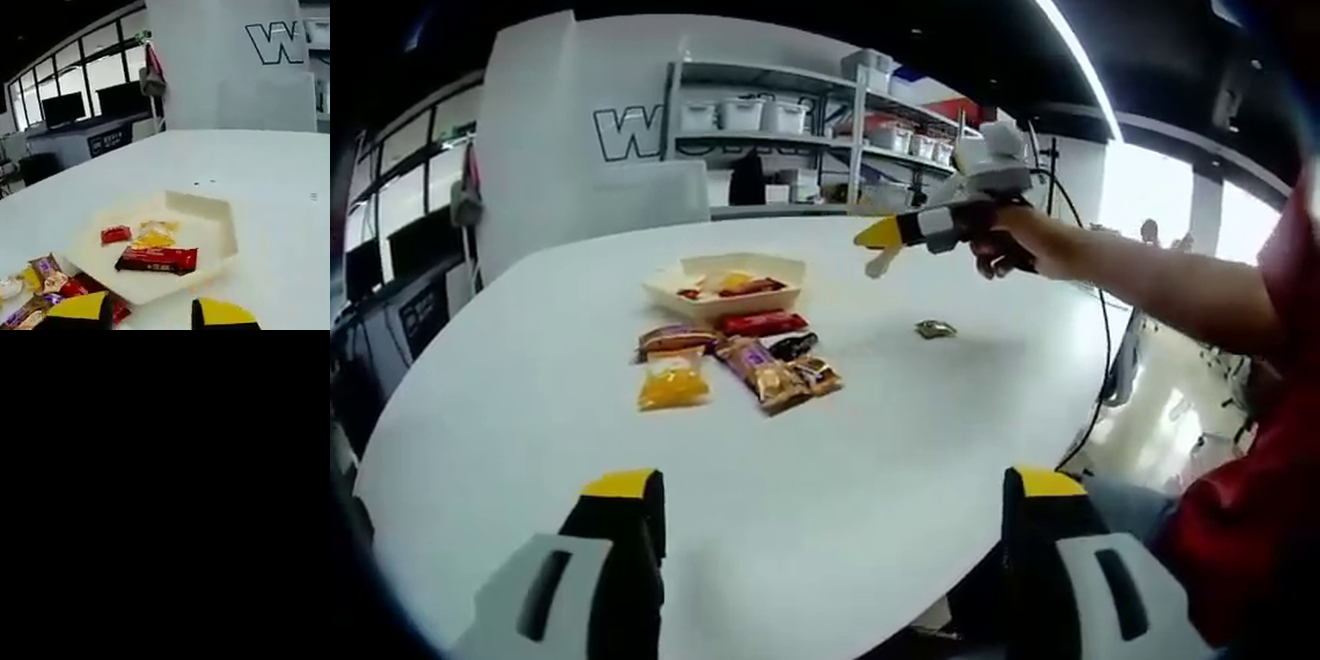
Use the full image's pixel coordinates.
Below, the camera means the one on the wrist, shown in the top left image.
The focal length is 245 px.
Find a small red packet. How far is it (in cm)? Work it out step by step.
Location: (115, 235)
Edges: (101, 236), (131, 231)
Apparent size = sqrt((131 - 101)**2 + (236 - 231)**2) = 30 px
True size ~ 4.1 cm
Depth = focal length * true size / apparent size = 245 * 4.1 / 30 = 33.5 cm
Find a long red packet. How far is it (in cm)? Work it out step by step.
Location: (157, 260)
Edges: (120, 258), (196, 262)
Apparent size = sqrt((196 - 120)**2 + (262 - 258)**2) = 76 px
True size ~ 8.4 cm
Depth = focal length * true size / apparent size = 245 * 8.4 / 76 = 27.1 cm
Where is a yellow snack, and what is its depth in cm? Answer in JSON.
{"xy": [156, 235], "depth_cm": 28.7}
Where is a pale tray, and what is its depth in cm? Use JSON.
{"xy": [218, 241], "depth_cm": 28.7}
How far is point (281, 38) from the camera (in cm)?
182.3
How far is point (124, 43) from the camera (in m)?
3.25
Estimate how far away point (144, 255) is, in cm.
26.3
